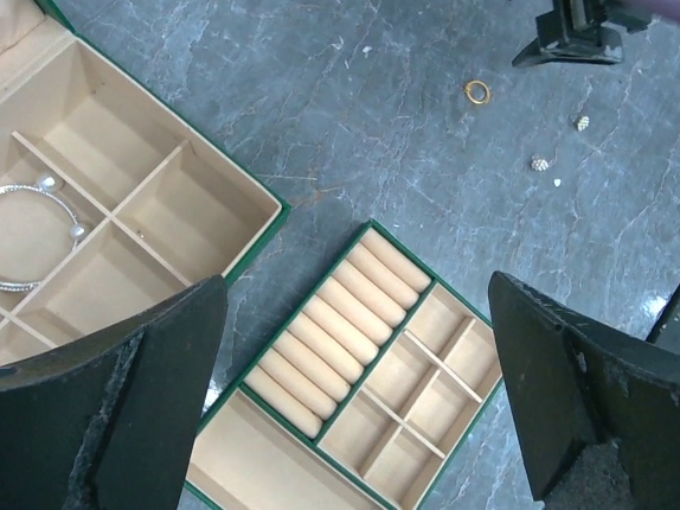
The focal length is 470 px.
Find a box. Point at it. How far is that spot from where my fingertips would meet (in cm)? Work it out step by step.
Where the fingertips would meet: pixel (356, 285), depth: about 14.9 cm
Box: pixel (363, 396), depth: about 33.3 cm
Ahead = object depth - fingertip depth = 33.3 - 14.9 = 18.4 cm
Right of the fingertips: about 0.3 cm
Down from the fingertips: about 10.3 cm
Straight-line distance = sqrt(ahead^2 + right^2 + down^2) = sqrt(18.4^2 + 0.3^2 + 10.3^2) = 21.1 cm
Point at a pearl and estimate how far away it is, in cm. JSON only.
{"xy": [50, 183], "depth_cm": 30.6}
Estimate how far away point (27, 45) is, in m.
0.277
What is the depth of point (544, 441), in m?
0.105
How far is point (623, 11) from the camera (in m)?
0.261
